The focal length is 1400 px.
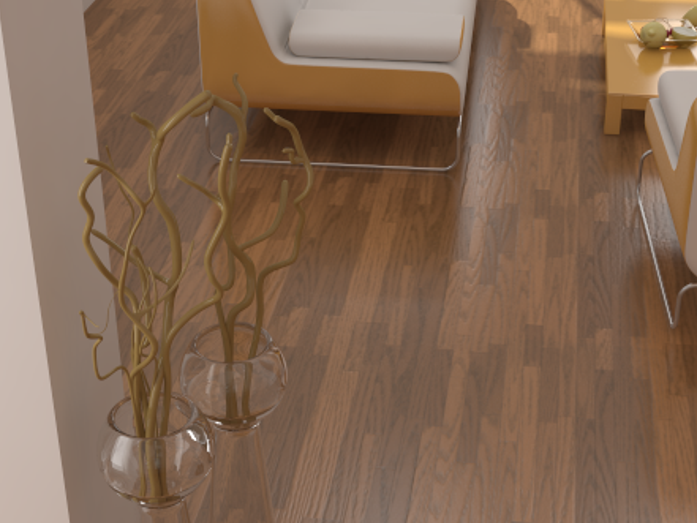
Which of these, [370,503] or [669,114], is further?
[669,114]

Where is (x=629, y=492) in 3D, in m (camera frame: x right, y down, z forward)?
(0.62, 0.50, 3.05)

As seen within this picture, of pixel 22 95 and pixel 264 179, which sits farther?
pixel 264 179

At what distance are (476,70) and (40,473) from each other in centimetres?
315

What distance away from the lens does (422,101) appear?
171 inches

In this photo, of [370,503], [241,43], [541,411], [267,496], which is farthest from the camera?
[241,43]

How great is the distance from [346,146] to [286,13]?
47 cm

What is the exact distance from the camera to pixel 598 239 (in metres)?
4.06

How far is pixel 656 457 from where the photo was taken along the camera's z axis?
3157 mm

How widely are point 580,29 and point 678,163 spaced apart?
7.04 feet

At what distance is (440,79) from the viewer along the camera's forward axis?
169 inches

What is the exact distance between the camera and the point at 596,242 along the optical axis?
404 cm

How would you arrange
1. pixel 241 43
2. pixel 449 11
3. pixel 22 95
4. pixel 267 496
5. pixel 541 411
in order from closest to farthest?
pixel 22 95 → pixel 267 496 → pixel 541 411 → pixel 241 43 → pixel 449 11

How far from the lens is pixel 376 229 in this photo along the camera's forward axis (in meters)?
4.12

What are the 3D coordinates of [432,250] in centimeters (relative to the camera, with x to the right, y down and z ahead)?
(24, -3, 401)

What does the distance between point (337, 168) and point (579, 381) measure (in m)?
1.36

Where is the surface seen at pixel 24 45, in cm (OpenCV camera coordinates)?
(-49, -33, 213)

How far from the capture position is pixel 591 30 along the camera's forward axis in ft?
18.3

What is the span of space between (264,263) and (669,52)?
184cm

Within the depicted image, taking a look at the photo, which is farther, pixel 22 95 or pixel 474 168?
pixel 474 168

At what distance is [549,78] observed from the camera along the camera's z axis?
16.9ft

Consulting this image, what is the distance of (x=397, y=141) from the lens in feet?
15.3

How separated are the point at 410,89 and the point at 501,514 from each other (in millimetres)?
1719
